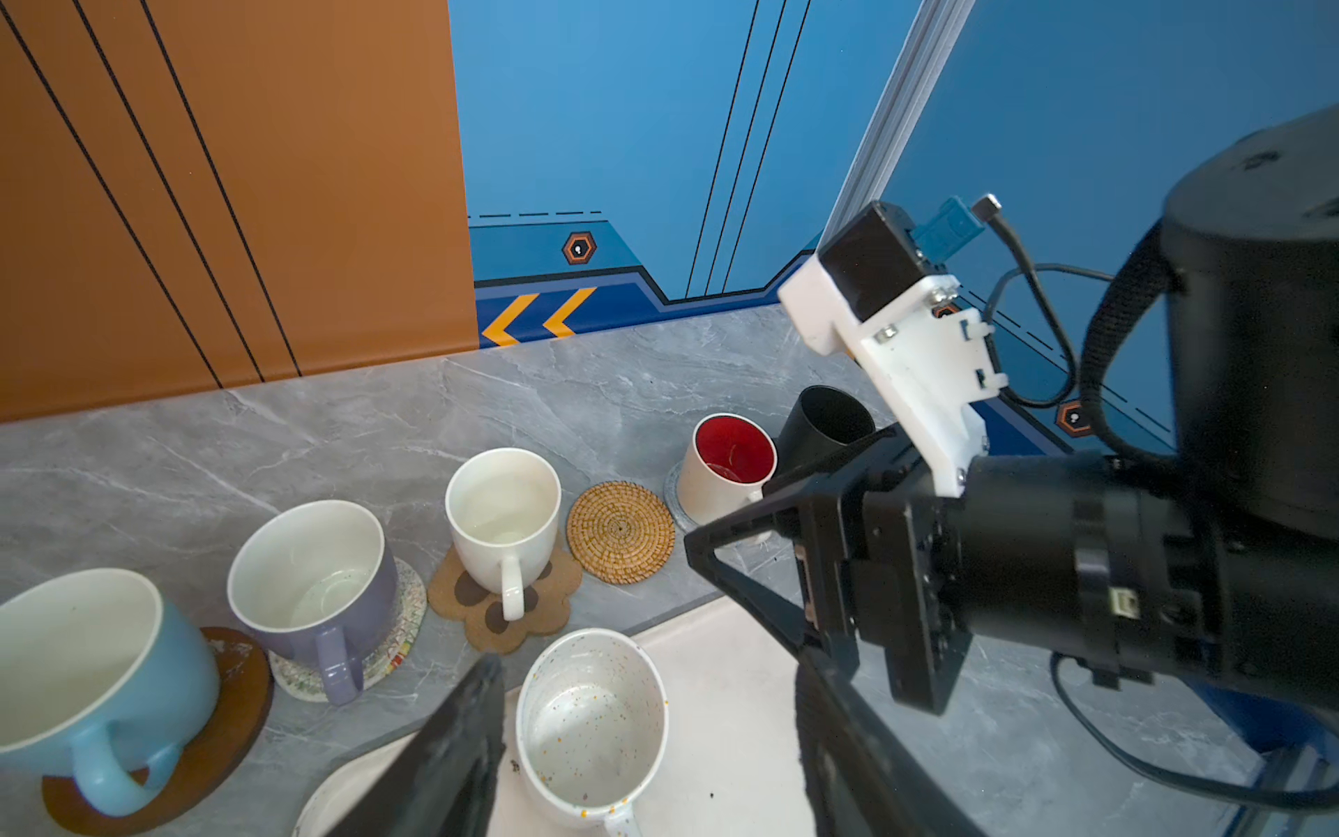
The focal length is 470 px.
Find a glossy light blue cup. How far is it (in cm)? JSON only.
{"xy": [114, 692], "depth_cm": 22.9}
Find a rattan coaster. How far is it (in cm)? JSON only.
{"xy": [621, 524], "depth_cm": 46.9}
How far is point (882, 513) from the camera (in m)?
0.138
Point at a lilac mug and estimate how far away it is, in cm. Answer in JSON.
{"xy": [314, 568], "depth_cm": 36.2}
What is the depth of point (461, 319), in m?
0.599
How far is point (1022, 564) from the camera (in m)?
0.137
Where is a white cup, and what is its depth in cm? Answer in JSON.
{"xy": [504, 492], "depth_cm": 39.6}
